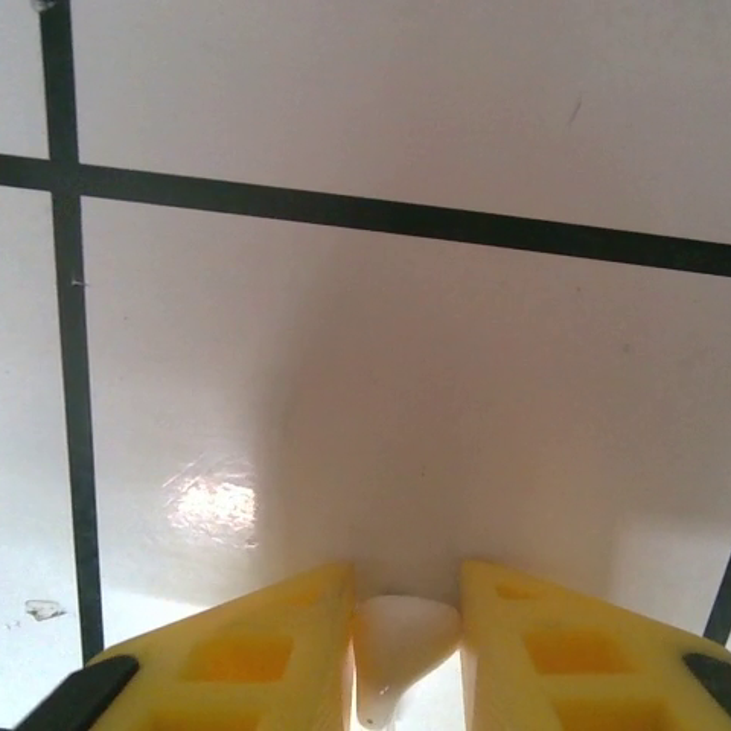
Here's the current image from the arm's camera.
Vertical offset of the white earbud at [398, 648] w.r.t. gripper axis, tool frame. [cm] down 0.4 centimeters
